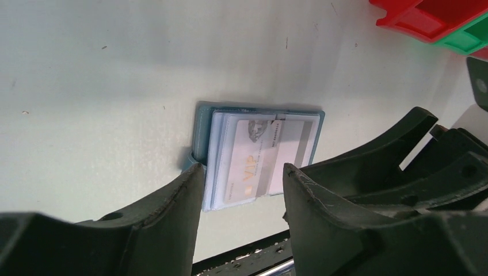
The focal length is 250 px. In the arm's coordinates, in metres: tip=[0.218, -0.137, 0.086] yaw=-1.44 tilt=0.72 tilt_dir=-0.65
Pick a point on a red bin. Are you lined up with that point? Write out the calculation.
Red bin: pixel (426, 19)
Going straight down, the gripper lands at: (193, 129)
Error right in the picture ≈ 0.253 m
Error up in the picture ≈ 0.091 m
Picture right, in the arm's axes = (cos(yaw), sin(yaw)) = (cos(-1.44), sin(-1.44)) = (0.130, -0.991)
Picture up, in the arm's axes = (-sin(yaw), cos(yaw)) = (0.991, 0.130)
Move = error right · picture right + error up · picture up = 0.253 · (0.130, -0.991) + 0.091 · (0.991, 0.130) = (0.123, -0.239) m
Goal = tip + move = (0.218, -0.137) + (0.123, -0.239) = (0.341, -0.376) m
Length of the move = √(0.123² + (-0.239)²) = 0.269 m
Lined up (within 0.02 m)? 0.269 ≥ 0.02, so no
